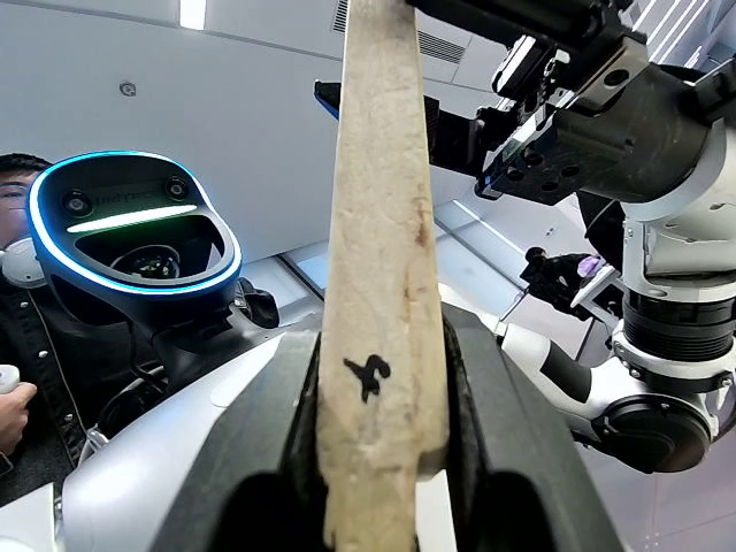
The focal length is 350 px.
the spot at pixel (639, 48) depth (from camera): 0.11 meters.
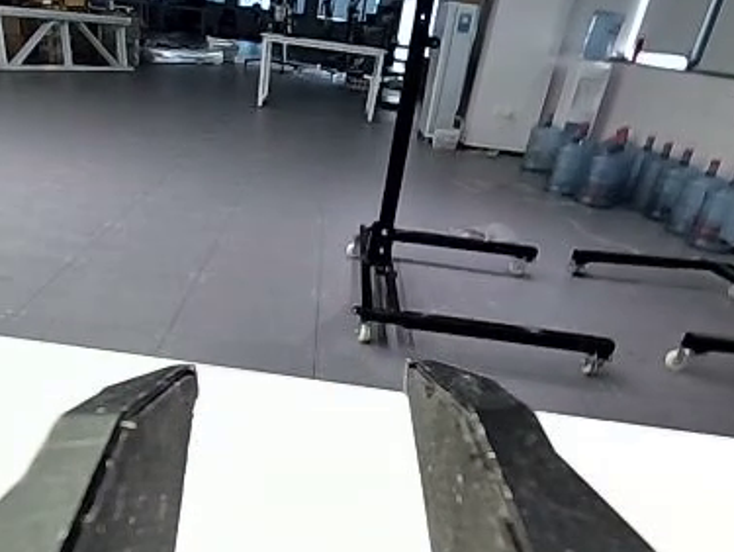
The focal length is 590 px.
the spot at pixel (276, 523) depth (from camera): 0.27 meters.
